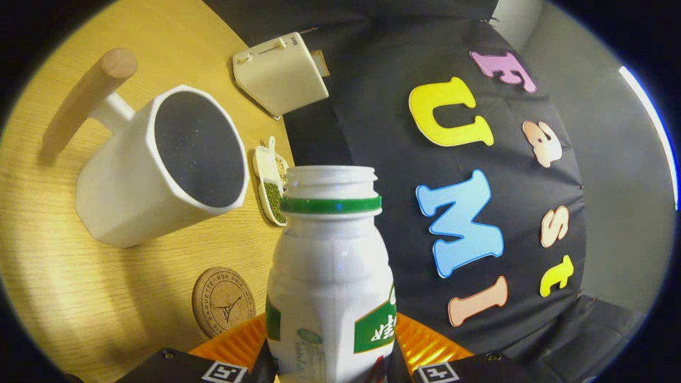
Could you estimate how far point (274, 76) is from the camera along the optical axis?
396mm

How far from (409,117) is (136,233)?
0.78 metres

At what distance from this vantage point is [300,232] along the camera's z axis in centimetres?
8.2

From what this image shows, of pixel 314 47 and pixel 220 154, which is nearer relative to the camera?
pixel 220 154

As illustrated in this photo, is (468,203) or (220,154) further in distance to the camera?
(468,203)

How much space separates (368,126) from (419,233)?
1.372 ft

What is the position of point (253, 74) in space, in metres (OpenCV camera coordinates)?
(-0.160, -0.263, 0.377)

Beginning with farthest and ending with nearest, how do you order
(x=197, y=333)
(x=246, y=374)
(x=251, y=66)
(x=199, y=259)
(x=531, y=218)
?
(x=531, y=218) → (x=251, y=66) → (x=199, y=259) → (x=197, y=333) → (x=246, y=374)

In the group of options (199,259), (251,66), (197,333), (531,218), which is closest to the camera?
(197,333)

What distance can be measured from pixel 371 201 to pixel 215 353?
102mm

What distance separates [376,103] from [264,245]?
2.122ft

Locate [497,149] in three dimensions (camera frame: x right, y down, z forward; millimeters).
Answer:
(545, -188, 681)

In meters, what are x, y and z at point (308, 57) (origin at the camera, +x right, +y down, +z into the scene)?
(-0.057, -0.298, 0.378)

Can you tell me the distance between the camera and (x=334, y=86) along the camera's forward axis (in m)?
0.76

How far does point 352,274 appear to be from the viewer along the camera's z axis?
0.08 metres

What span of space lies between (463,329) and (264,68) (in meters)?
1.08

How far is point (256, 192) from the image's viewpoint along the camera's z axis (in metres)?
0.35

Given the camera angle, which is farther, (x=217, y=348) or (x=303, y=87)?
(x=303, y=87)

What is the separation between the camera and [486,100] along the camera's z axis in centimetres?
69.4

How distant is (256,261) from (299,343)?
21.7 cm

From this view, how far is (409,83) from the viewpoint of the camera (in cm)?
72.7

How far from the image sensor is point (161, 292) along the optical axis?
0.396 feet

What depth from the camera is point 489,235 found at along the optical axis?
0.67 m
